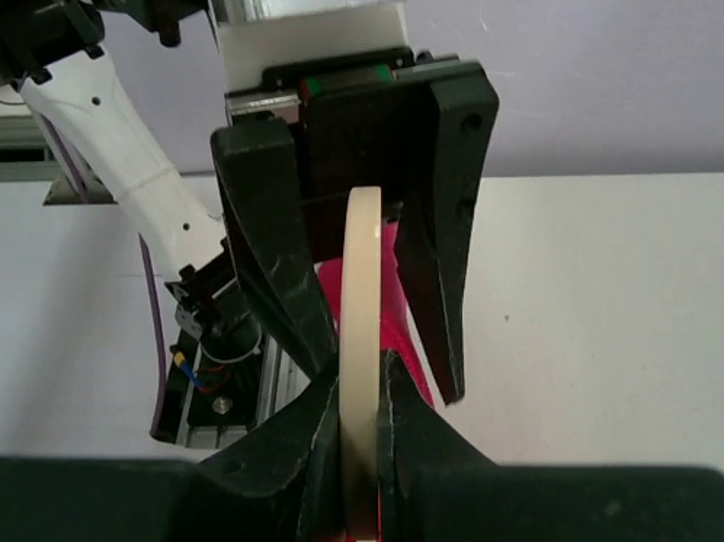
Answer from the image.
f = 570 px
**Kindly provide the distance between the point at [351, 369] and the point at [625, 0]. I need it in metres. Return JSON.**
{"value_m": 0.714}

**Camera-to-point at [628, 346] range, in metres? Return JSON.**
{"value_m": 0.607}

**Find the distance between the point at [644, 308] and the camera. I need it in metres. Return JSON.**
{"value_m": 0.640}

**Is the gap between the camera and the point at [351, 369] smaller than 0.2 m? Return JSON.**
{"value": true}

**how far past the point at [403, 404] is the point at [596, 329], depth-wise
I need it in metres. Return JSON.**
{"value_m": 0.523}

